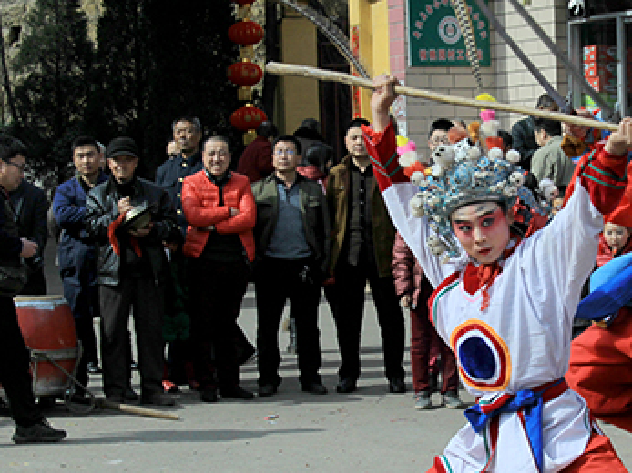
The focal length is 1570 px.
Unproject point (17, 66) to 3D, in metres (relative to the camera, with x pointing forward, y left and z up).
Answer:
(24.52, 4.52, 2.58)

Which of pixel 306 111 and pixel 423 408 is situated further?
pixel 306 111

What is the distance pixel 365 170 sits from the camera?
37.3 ft

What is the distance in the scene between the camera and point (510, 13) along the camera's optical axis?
1769cm

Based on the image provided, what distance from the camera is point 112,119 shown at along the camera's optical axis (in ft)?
73.5

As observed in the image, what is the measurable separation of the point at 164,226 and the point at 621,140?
6805mm

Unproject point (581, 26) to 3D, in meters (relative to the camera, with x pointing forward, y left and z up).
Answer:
(17.14, -2.92, 2.32)

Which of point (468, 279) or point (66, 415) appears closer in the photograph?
point (468, 279)

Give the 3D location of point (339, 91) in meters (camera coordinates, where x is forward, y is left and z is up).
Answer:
(25.90, -0.40, 2.38)

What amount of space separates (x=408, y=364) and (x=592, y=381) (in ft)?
26.0

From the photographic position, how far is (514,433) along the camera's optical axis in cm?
447

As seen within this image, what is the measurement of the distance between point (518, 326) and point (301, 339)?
23.3 ft

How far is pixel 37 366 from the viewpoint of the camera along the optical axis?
10539 millimetres

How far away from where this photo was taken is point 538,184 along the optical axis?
5445mm

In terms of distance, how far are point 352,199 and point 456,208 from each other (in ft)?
22.1

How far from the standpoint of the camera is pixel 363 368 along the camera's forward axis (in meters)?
12.9

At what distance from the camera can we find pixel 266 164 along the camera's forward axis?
1456 cm

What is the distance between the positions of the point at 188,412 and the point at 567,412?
21.0ft

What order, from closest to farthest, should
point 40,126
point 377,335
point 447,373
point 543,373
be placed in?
point 543,373 < point 447,373 < point 377,335 < point 40,126

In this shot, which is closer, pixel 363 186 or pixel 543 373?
pixel 543 373

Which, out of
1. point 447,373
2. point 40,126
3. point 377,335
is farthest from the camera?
point 40,126

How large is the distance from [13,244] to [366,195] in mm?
3085

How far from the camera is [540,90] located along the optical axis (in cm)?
1682
